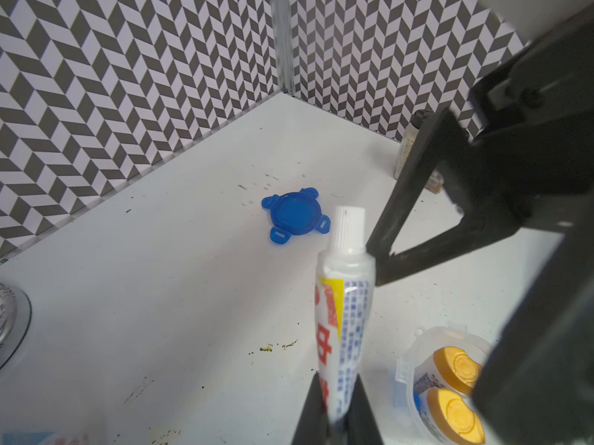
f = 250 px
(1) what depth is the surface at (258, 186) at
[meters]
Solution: 0.472m
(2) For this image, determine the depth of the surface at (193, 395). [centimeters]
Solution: 27.9cm
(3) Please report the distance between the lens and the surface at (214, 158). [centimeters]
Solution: 51.9cm
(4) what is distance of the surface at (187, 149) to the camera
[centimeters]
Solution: 55.9cm
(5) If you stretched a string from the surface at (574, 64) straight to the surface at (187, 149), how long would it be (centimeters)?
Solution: 58.7cm
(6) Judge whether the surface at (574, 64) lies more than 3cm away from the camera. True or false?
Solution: true
